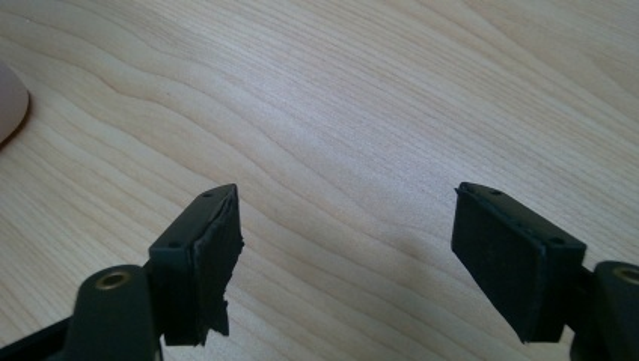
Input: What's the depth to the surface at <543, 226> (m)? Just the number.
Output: 0.068
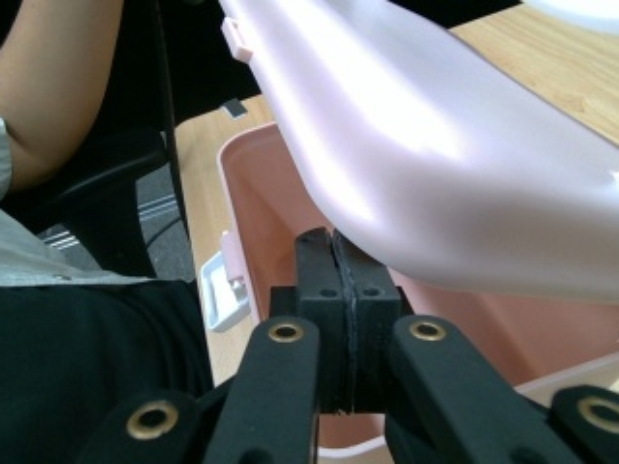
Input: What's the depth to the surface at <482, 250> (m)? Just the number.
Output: 0.083
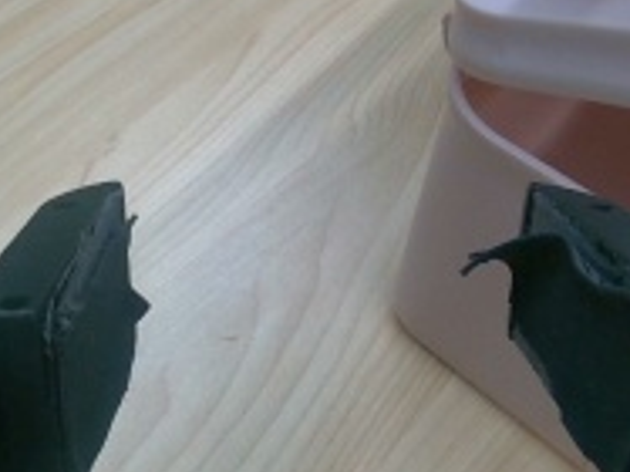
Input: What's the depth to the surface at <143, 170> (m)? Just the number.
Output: 0.328
